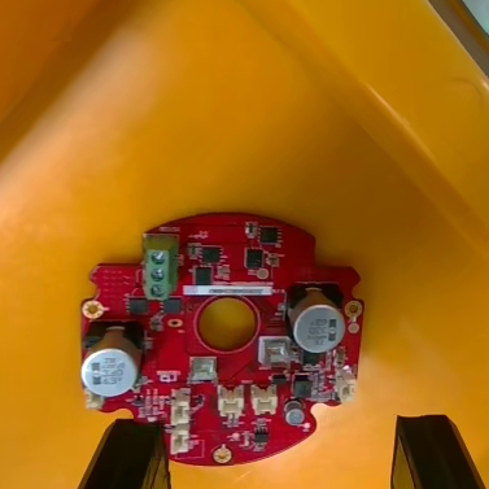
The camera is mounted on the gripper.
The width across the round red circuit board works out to 9.0 cm.
